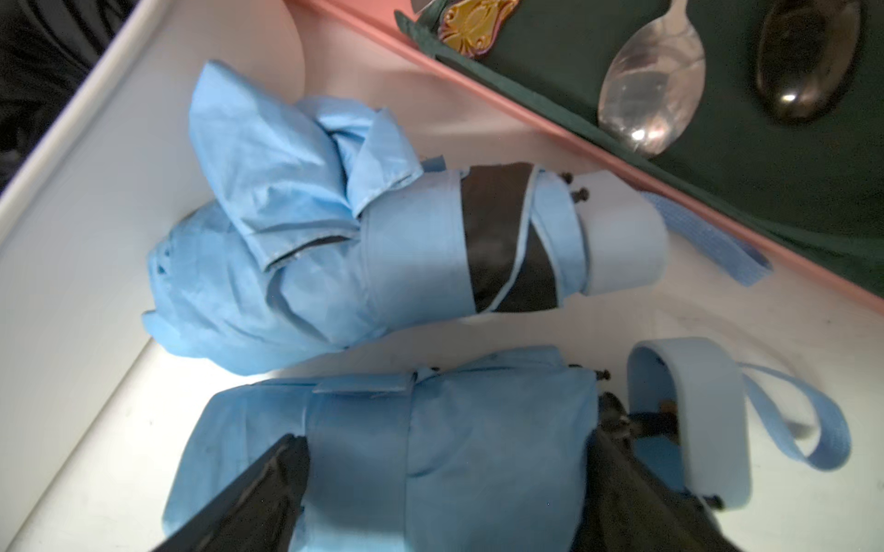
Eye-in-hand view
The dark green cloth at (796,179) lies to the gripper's right.
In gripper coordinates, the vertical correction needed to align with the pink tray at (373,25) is 12.0 centimetres up.
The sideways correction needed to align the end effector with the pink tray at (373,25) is 3.5 centimetres to the left.
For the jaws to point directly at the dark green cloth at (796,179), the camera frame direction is up.
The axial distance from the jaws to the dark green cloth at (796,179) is 6.6 centimetres.
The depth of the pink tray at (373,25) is 14.8 centimetres.
